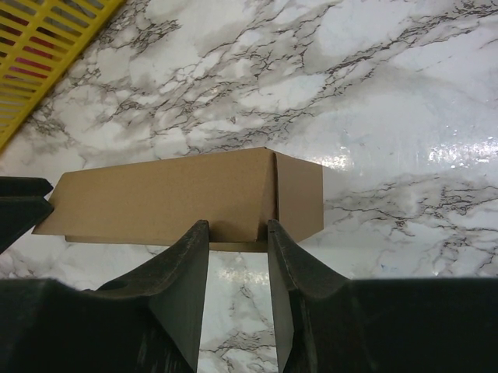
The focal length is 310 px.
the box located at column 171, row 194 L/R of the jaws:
left
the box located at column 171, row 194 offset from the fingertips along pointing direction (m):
0.026
